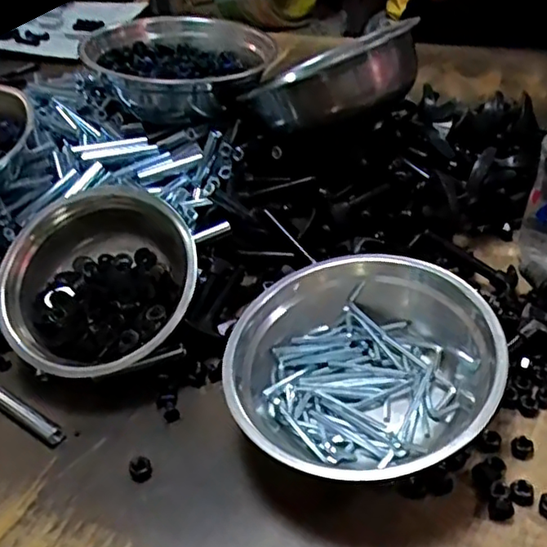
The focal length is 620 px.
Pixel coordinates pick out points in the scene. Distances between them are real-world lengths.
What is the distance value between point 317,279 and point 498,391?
18.1 centimetres

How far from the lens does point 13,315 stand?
566 millimetres

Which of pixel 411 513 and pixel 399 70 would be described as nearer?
pixel 411 513

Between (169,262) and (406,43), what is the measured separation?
1.137ft

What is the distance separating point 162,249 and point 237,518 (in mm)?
281

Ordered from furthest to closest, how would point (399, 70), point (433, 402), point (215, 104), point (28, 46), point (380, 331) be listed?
point (28, 46) > point (215, 104) > point (399, 70) > point (380, 331) > point (433, 402)

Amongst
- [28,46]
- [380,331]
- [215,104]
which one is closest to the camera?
[380,331]

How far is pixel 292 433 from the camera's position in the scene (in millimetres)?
501

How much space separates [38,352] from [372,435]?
1.005 feet

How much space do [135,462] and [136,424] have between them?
41 mm

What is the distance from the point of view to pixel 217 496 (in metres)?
0.475

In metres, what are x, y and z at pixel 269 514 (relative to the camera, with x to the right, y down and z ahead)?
(-0.003, 0.181, 0.461)

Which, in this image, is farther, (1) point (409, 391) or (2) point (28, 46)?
(2) point (28, 46)

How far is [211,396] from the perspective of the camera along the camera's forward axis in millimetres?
552

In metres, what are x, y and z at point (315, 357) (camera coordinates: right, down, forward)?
(0.037, 0.074, 0.547)

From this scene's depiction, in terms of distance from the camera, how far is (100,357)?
566 millimetres

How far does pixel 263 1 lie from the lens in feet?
8.385

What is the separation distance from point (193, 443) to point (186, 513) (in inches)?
2.38

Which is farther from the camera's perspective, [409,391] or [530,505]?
[409,391]

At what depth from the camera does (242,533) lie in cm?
45.2

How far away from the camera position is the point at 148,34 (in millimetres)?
830

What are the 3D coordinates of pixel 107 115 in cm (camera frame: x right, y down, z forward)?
(-21.7, -20.6, 80.9)

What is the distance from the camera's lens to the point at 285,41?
1209 millimetres
